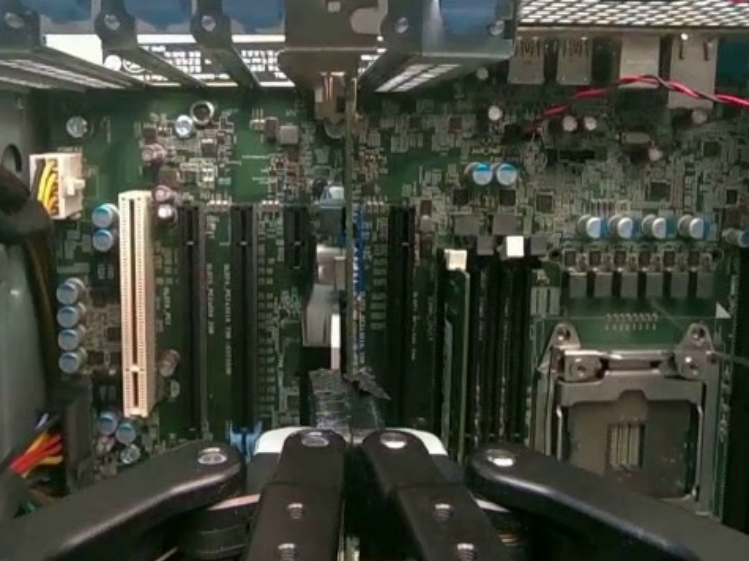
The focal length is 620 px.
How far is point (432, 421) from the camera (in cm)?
25.0
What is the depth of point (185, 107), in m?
0.240
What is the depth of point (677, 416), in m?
0.253
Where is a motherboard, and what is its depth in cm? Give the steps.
Pixel: (502, 249)
Edges: (55, 240), (737, 281)
Size in the image = √((737 − 55)² + (281 − 240)²) = 683 px
Real size ≈ 27.4 cm
Depth = focal length × real size / size in the image = 620 × 27.4 / 683 = 24.9 cm
